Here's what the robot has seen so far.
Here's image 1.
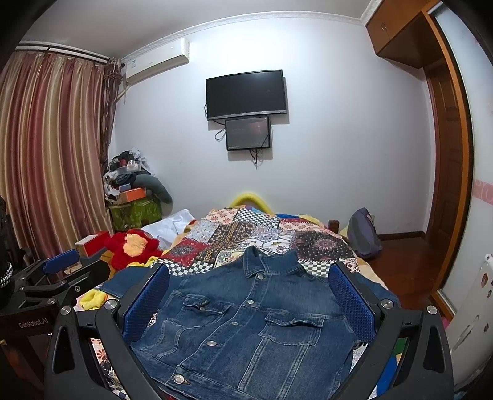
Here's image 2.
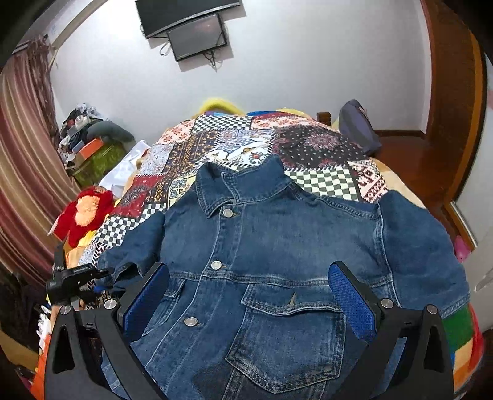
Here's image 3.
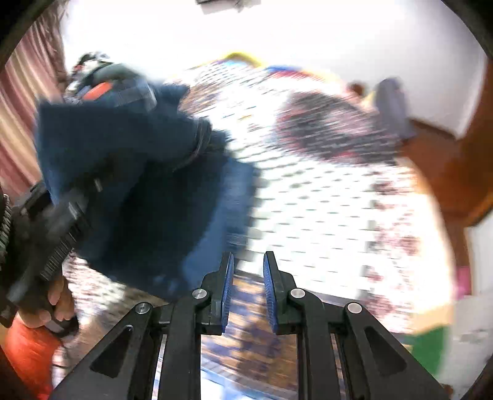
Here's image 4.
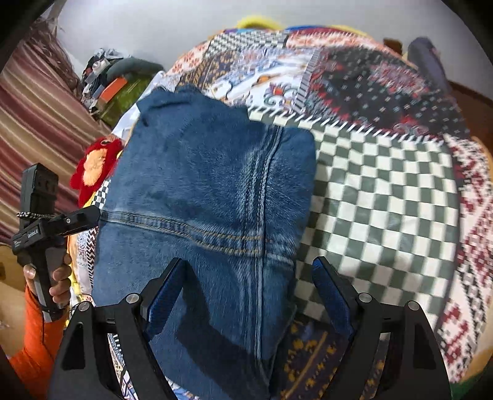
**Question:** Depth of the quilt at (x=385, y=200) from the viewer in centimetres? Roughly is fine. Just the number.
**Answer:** 13

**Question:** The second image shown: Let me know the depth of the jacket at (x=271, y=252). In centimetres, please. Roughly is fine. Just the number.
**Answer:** 28

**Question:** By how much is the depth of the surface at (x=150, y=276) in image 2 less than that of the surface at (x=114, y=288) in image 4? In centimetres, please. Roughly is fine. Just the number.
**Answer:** 4

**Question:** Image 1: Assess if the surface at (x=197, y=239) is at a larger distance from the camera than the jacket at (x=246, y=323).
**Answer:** yep

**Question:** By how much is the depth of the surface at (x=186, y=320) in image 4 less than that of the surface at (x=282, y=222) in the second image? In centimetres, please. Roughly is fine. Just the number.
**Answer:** 21

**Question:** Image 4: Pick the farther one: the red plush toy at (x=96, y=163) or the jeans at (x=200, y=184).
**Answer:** red plush toy

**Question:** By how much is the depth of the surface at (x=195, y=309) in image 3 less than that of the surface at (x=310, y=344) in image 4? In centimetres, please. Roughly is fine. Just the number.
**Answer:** 5

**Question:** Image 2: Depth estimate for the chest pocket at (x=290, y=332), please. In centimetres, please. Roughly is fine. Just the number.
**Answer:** 17

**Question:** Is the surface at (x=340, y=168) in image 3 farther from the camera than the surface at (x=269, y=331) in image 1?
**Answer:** nope

